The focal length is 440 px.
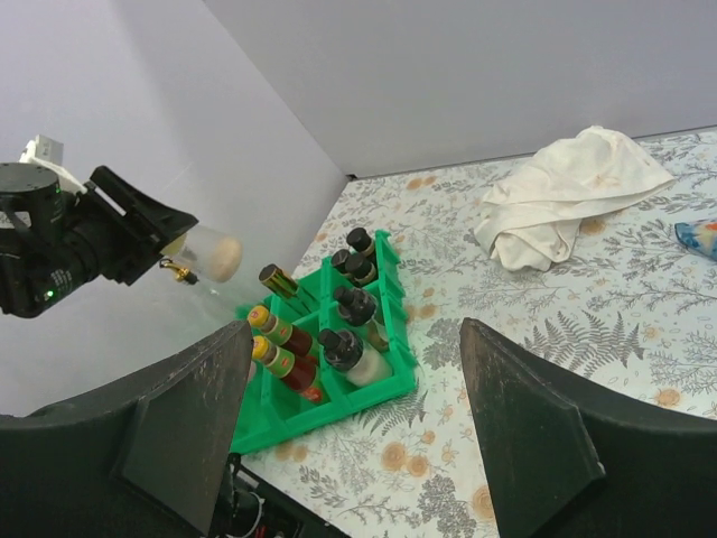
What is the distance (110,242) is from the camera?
16.75 inches

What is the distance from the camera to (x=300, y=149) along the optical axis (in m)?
1.101

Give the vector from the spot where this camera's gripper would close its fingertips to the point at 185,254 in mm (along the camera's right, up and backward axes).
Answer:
(-207, 42, -378)

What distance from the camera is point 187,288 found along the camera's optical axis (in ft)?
2.989

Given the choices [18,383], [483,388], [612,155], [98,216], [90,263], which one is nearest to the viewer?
[483,388]

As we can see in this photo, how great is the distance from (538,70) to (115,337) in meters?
0.880

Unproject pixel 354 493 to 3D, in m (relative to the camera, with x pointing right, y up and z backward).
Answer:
(-0.006, -0.305, -0.608)

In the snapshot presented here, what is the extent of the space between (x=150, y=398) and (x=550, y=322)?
23.56 inches

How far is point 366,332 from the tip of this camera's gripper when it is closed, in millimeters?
533

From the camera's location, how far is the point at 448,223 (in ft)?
2.745

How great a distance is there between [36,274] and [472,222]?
0.656 m

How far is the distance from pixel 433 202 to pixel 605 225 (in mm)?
347

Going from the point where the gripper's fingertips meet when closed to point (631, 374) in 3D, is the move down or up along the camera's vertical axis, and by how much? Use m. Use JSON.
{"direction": "down", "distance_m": 0.097}

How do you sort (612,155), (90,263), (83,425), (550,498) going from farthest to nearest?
(612,155), (90,263), (550,498), (83,425)

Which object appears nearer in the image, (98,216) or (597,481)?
(597,481)

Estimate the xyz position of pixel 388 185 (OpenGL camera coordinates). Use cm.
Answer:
(6.9, 21.0, -104.5)

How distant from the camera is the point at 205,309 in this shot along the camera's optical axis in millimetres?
941

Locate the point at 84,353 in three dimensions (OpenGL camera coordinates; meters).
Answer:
(-0.491, -0.142, -0.780)

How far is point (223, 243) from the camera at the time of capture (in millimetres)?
541

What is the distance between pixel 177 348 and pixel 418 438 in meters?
0.548

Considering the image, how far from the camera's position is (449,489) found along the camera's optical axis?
1.767ft

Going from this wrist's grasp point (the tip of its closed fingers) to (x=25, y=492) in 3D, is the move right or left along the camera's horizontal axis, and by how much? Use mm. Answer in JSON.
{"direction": "left", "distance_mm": 39}

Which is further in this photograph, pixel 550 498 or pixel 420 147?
pixel 420 147

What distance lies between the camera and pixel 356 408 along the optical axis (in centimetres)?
65.8

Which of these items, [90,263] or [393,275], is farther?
[393,275]

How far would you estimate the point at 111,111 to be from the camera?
2.599 ft

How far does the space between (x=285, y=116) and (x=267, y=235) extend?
29.4cm
